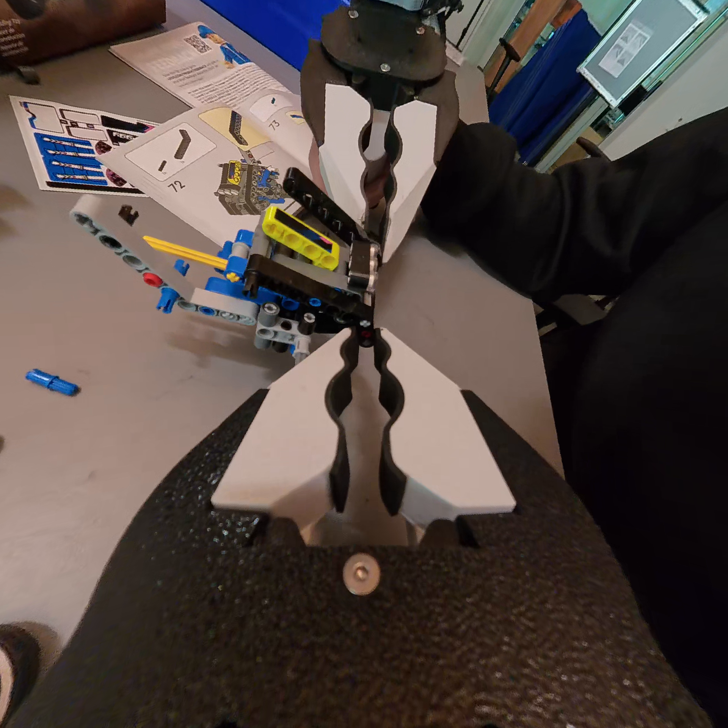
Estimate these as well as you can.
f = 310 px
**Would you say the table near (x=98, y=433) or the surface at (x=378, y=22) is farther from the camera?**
surface at (x=378, y=22)

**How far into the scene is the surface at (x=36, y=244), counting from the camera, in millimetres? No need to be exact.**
149

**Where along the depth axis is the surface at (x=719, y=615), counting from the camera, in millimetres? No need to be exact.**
179

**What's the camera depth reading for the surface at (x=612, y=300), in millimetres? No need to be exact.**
569

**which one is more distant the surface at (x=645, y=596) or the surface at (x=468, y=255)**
surface at (x=468, y=255)

